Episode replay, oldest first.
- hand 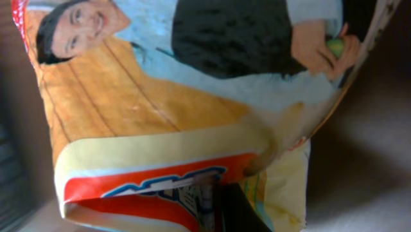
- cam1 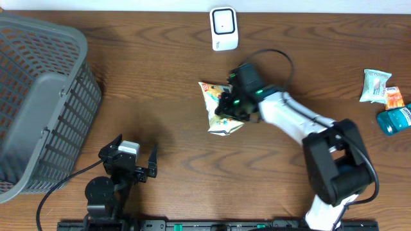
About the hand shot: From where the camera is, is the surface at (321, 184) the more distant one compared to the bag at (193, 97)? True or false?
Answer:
True.
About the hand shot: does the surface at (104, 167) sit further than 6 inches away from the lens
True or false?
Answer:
False.
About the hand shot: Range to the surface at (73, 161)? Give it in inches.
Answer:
2.5 inches.
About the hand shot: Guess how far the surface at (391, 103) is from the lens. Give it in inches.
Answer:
3.1 inches.
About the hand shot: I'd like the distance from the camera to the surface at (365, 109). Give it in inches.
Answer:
3.4 inches.
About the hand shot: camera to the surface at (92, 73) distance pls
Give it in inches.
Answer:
2.6 inches.
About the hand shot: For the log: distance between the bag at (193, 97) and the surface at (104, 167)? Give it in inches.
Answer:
1.4 inches.
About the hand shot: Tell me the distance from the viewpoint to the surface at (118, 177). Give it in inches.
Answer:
2.5 inches.
